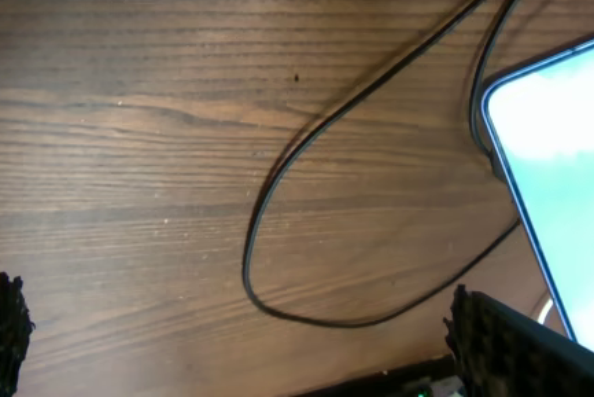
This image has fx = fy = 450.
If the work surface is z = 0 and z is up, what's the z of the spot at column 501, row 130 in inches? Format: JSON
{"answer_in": 4.4}
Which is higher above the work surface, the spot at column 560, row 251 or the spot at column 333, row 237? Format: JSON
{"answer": "spot at column 560, row 251"}
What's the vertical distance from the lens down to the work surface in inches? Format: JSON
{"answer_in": 7.7}
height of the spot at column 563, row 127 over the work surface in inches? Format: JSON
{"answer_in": 4.8}
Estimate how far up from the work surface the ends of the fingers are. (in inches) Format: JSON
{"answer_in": 5.6}
